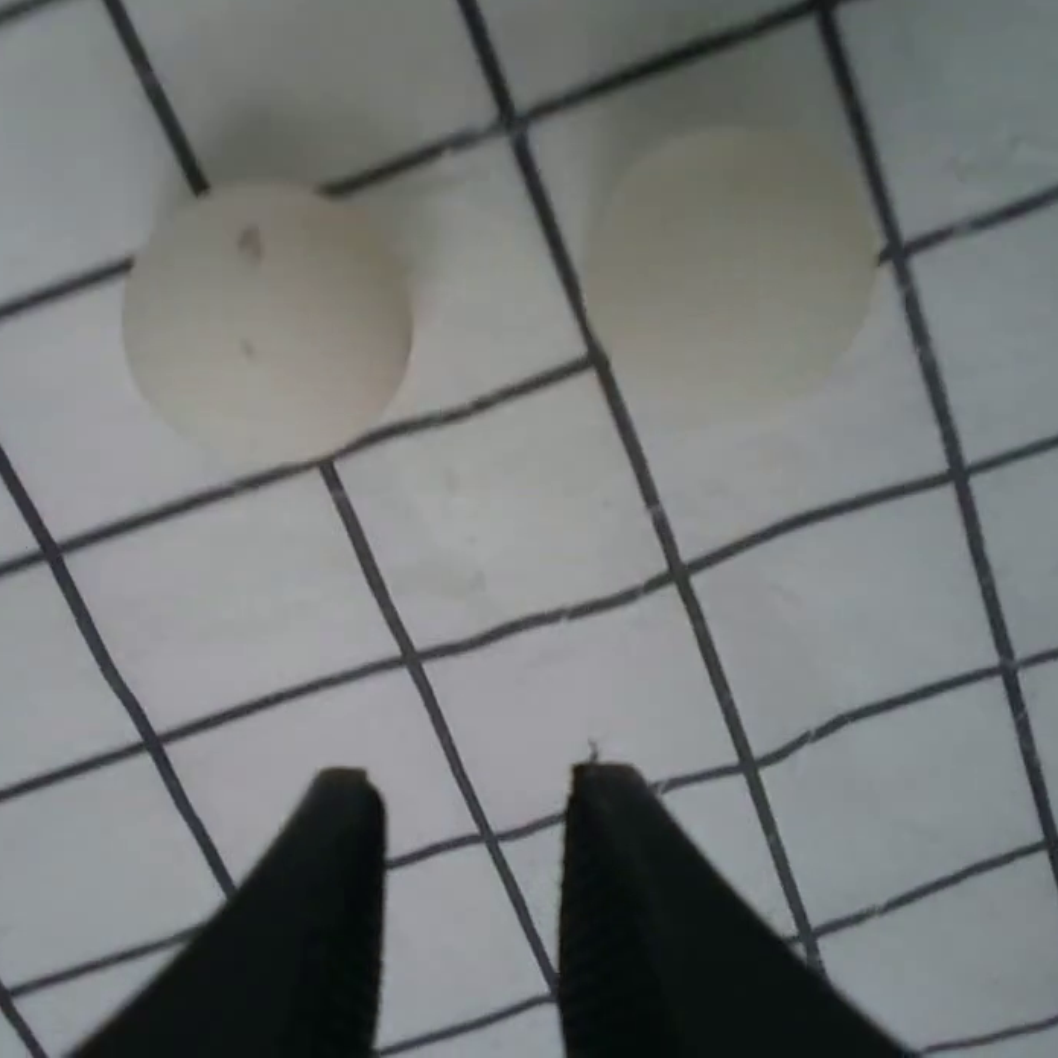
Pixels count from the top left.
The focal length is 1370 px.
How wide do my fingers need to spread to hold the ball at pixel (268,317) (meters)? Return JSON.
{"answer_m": 0.041}

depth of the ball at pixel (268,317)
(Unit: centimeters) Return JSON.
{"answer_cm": 19.5}

